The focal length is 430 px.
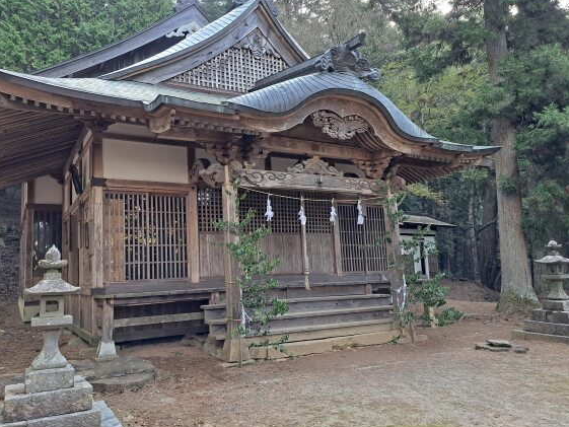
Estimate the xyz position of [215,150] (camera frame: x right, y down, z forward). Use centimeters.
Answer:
(-116, -105, 720)

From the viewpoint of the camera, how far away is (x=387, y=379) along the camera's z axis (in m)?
5.73

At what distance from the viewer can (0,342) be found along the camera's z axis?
347 inches

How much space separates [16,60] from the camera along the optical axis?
1581 cm

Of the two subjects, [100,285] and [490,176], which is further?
[490,176]

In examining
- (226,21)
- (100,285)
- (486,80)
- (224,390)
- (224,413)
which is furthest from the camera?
(486,80)

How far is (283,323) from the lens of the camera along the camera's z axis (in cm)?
745

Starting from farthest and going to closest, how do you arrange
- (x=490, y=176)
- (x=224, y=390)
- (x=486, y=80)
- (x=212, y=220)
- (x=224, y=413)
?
(x=490, y=176) > (x=486, y=80) > (x=212, y=220) > (x=224, y=390) > (x=224, y=413)

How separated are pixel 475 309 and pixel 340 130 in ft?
29.9

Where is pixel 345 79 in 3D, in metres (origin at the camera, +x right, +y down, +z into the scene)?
(1.14, -2.50, 8.15)

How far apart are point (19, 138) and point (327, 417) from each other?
23.7ft

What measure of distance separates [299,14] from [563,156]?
13990mm

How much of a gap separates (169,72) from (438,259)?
19.1 metres

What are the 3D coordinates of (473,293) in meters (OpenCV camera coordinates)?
(8.55, 3.64, 19.70)

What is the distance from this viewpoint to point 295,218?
9.64 m

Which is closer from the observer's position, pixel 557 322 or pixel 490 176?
pixel 557 322

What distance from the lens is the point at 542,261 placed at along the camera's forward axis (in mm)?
8594

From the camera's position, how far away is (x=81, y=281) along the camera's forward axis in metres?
8.48

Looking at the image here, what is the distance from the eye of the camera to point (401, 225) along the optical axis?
19409 mm

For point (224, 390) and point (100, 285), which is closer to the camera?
point (224, 390)

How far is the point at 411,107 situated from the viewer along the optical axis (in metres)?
16.8

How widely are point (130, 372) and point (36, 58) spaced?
15.3 meters

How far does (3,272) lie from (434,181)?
20.5 metres
